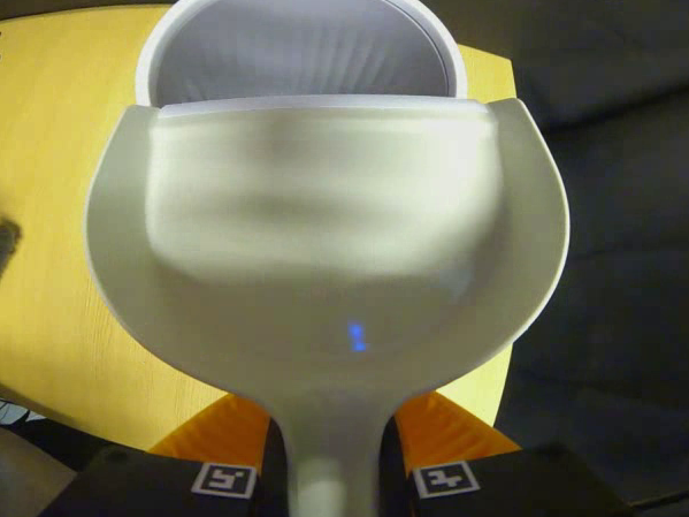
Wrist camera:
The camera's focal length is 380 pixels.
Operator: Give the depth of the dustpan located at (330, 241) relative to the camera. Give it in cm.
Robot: approx. 16.6 centimetres
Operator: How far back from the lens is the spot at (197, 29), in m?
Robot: approx. 0.226 metres
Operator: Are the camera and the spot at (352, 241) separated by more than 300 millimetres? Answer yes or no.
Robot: no
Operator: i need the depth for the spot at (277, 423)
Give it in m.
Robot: approx. 0.107 metres
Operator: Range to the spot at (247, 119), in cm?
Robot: approx. 16.0 centimetres
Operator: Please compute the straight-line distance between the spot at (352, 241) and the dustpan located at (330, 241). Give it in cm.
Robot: approx. 1.0 centimetres
